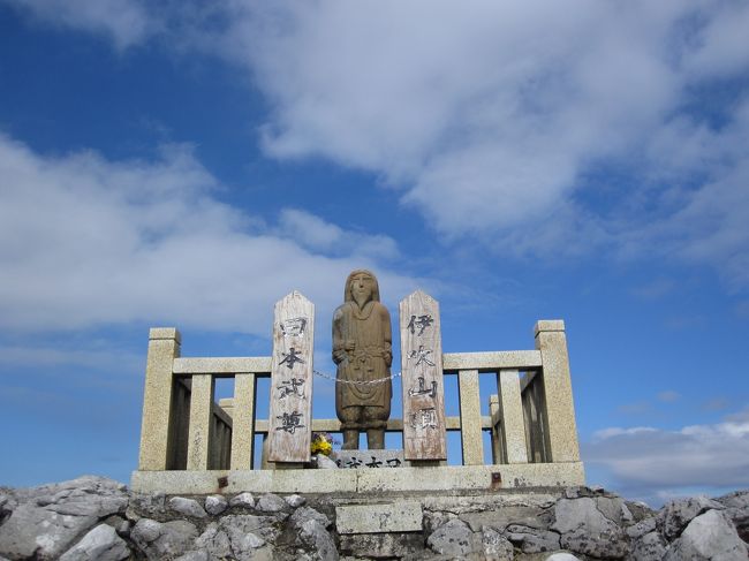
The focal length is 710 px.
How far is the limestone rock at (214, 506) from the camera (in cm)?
817.2
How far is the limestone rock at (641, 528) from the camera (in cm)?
767.6
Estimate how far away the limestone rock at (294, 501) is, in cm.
823.4
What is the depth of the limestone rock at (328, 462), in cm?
909.4
